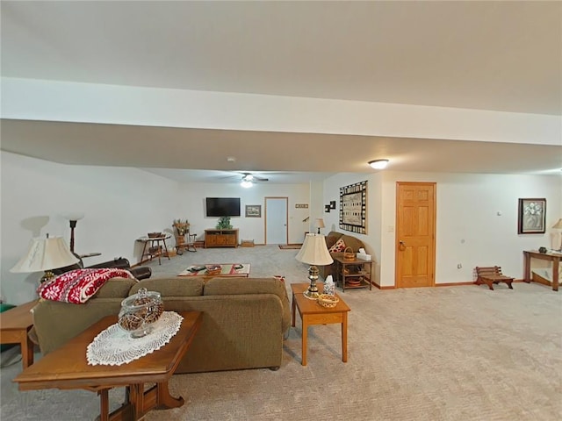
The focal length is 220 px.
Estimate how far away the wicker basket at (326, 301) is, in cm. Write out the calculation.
Edges: (317, 299), (339, 301)
Physical span ~ 21.8 cm
Span in the image = sqrt((339 - 317)**2 + (301 - 299)**2) = 22 px
Distance from the camera = focal length * physical span / span in the image = 220 * 21.8 / 22 = 218.0 cm
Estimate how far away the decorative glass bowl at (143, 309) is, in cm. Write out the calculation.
Edges: (159, 292), (130, 334)
Physical span ~ 32.1 cm
Span in the image = sqrt((159 - 130)**2 + (334 - 292)**2) = 51 px
Distance from the camera = focal length * physical span / span in the image = 220 * 32.1 / 51 = 138.5 cm
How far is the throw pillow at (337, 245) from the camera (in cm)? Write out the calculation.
Edges: (330, 252), (343, 240)
Physical span ~ 38.3 cm
Span in the image = sqrt((343 - 330)**2 + (252 - 240)**2) = 18 px
Distance from the camera = focal length * physical span / span in the image = 220 * 38.3 / 18 = 468.1 cm
